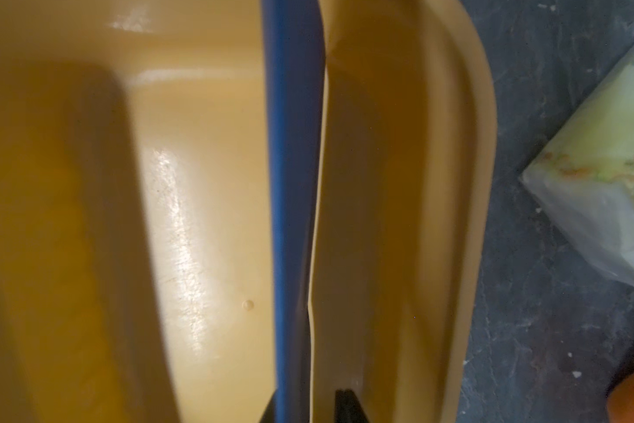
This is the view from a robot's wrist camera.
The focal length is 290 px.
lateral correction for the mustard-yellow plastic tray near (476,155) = Right.
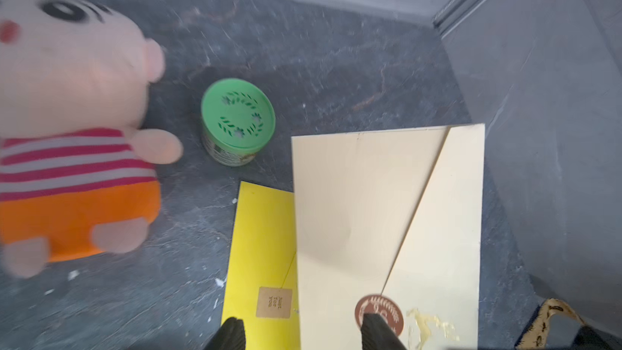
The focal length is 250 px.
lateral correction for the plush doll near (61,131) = Left.
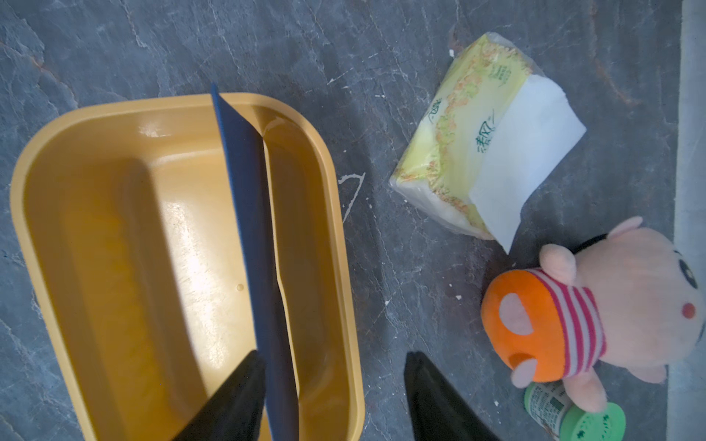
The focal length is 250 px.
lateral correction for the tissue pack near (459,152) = Right.
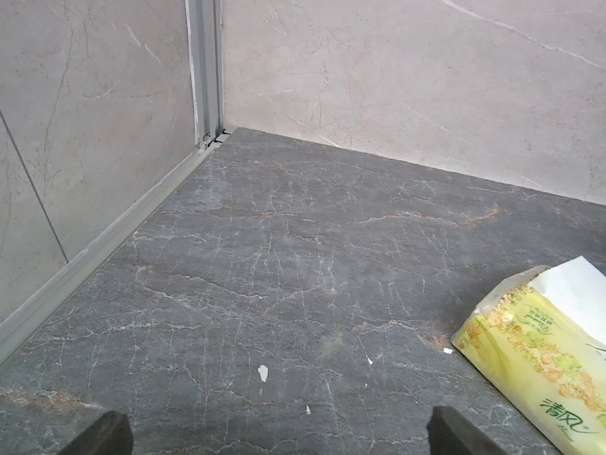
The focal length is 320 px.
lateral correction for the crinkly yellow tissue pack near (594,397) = Right.
